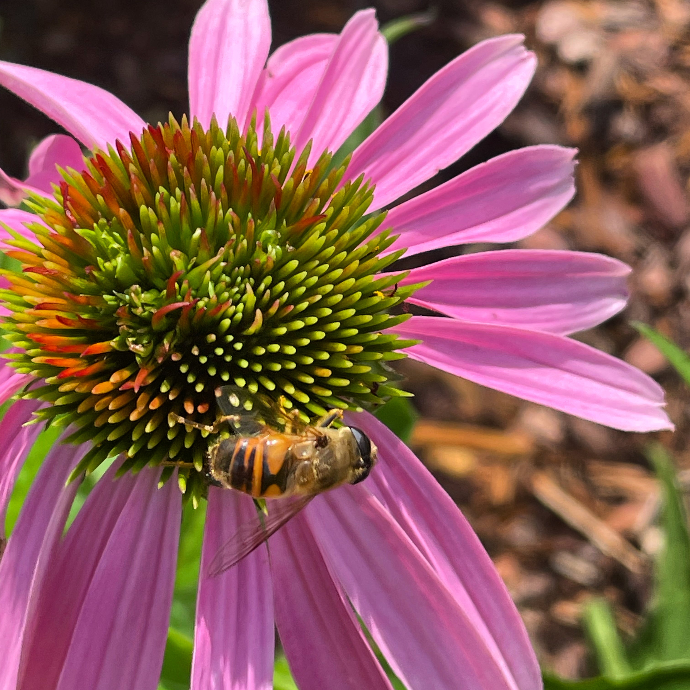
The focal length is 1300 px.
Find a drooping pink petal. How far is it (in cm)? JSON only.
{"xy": [541, 370], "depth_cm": 12.3}
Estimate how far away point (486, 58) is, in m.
0.130
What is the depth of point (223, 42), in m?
0.134
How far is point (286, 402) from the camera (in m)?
0.117
